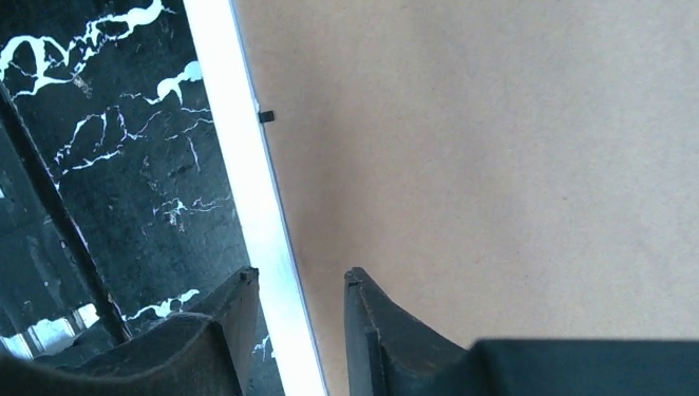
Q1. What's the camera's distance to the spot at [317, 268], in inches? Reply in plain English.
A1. The camera is separated from the spot at [317, 268] by 7.8 in.

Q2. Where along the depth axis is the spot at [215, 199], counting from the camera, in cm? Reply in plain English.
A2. From the lens, the spot at [215, 199] is about 21.5 cm away.

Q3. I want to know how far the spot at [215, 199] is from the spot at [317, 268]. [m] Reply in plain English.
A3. The distance from the spot at [215, 199] to the spot at [317, 268] is 0.060 m.

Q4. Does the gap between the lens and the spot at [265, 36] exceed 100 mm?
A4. yes

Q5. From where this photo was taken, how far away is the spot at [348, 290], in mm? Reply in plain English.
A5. The camera sees the spot at [348, 290] at a depth of 134 mm.

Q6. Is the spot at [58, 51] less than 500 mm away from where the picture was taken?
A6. yes

